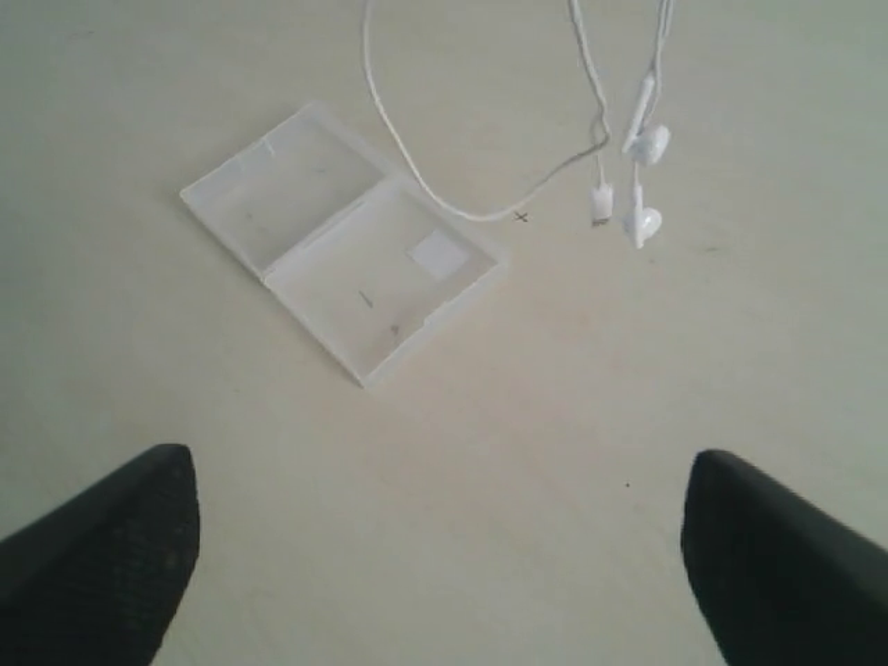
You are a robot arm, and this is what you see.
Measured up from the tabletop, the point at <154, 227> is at 0 mm.
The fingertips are 209 mm off the tabletop.
